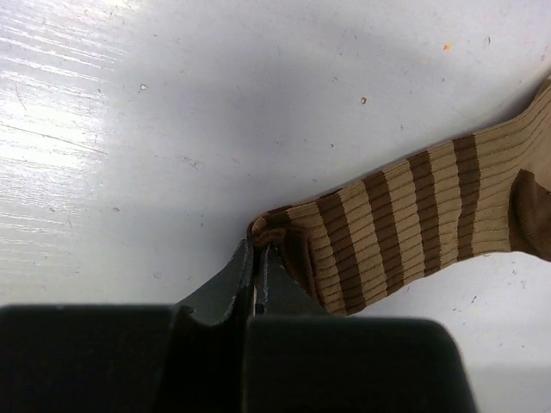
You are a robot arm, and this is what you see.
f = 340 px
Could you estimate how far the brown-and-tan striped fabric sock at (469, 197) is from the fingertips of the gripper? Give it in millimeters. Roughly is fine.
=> Something like 114 mm.
